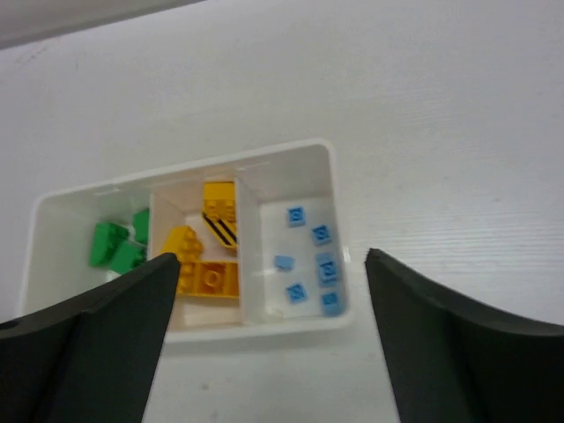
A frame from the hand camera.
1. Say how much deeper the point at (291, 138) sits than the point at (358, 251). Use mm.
53
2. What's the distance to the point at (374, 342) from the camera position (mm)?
306
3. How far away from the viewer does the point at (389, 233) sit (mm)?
329
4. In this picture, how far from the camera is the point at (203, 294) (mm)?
307
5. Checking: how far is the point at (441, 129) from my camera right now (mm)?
345
